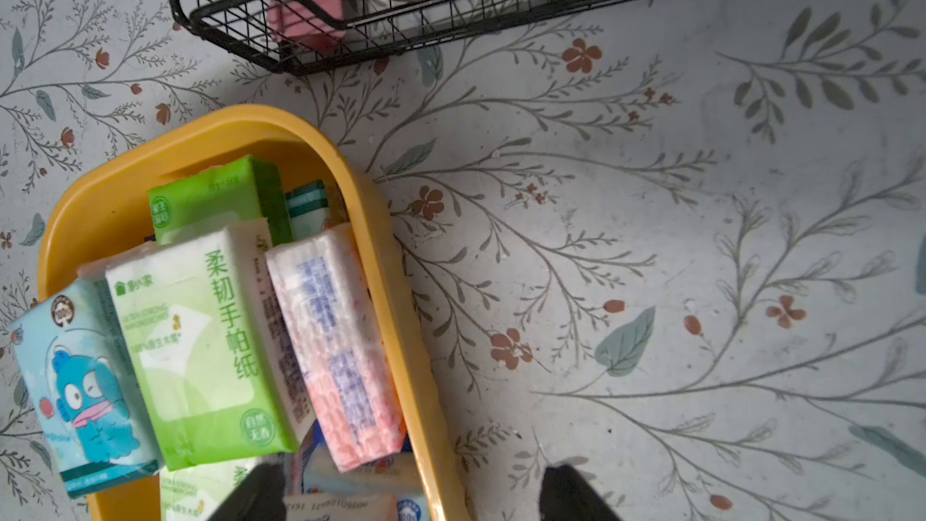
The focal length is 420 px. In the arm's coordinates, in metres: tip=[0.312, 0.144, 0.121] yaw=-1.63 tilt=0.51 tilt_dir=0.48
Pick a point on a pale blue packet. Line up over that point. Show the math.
Pale blue packet: pixel (67, 338)
Spot straight below the gripper: (486, 349)
Error right in the image ≈ -0.147 m
Error up in the image ≈ 0.015 m
Image right, in the arm's axes = (cos(yaw), sin(yaw)) = (cos(-1.63), sin(-1.63)) = (-0.059, -0.998)
Image up, in the arm's axes = (-sin(yaw), cos(yaw)) = (0.998, -0.059)
Move = error right · image right + error up · image up = -0.147 · (-0.059, -0.998) + 0.015 · (0.998, -0.059) = (0.024, 0.146) m
Target = tip + move = (0.312, 0.144) + (0.024, 0.146) = (0.336, 0.290) m
Length of the move = √(0.024² + 0.146²) = 0.148 m
Lined up already (within 0.02 m)? 0.148 ≥ 0.02, so no
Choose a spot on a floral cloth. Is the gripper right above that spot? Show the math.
Floral cloth: pixel (708, 189)
Spot straight below the gripper: (486, 349)
Error right in the image ≈ 0.093 m
Error up in the image ≈ 0.072 m
Image right, in the arm's axes = (cos(yaw), sin(yaw)) = (cos(-1.63), sin(-1.63)) = (-0.059, -0.998)
Image up, in the arm's axes = (-sin(yaw), cos(yaw)) = (0.998, -0.059)
Move = error right · image right + error up · image up = 0.093 · (-0.059, -0.998) + 0.072 · (0.998, -0.059) = (0.066, -0.097) m
Target = tip + move = (0.312, 0.144) + (0.066, -0.097) = (0.378, 0.047) m
Length of the move = √(0.066² + (-0.097)²) = 0.117 m
Lined up (within 0.02 m)? 0.117 ≥ 0.02, so no
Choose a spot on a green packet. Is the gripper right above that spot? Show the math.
Green packet: pixel (233, 192)
Spot straight below the gripper: (486, 349)
Error right in the image ≈ -0.096 m
Error up in the image ≈ 0.068 m
Image right, in the arm's axes = (cos(yaw), sin(yaw)) = (cos(-1.63), sin(-1.63)) = (-0.059, -0.998)
Image up, in the arm's axes = (-sin(yaw), cos(yaw)) = (0.998, -0.059)
Move = error right · image right + error up · image up = -0.096 · (-0.059, -0.998) + 0.068 · (0.998, -0.059) = (0.074, 0.092) m
Target = tip + move = (0.312, 0.144) + (0.074, 0.092) = (0.386, 0.236) m
Length of the move = √(0.074² + 0.092²) = 0.118 m
Lined up (within 0.02 m)? 0.118 ≥ 0.02, so no
